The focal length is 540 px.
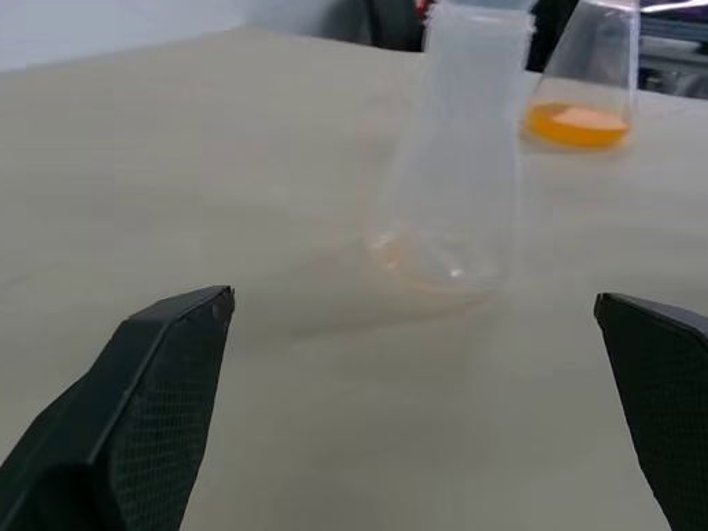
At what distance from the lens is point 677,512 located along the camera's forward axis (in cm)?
7.5

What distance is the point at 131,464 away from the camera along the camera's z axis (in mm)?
62

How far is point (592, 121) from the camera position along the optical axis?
449 millimetres

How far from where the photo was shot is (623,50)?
0.42 meters

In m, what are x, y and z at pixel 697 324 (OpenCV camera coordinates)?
(0.049, 0.008, 0.075)

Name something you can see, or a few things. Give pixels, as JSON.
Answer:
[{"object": "dark chair", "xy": [391, 10]}]

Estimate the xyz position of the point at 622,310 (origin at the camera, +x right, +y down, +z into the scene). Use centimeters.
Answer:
(4.7, 0.8, 9.3)

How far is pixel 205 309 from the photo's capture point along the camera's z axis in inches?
3.50

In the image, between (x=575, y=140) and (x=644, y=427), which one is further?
(x=575, y=140)

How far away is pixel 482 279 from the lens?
0.889ft

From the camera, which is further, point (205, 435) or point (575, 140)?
point (575, 140)

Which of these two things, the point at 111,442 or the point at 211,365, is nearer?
the point at 111,442

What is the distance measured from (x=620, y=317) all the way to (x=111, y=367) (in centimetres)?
8.1

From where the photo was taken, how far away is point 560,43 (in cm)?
43.7

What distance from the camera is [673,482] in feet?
0.24

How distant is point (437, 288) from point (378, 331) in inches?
1.72

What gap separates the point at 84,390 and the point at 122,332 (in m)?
0.01
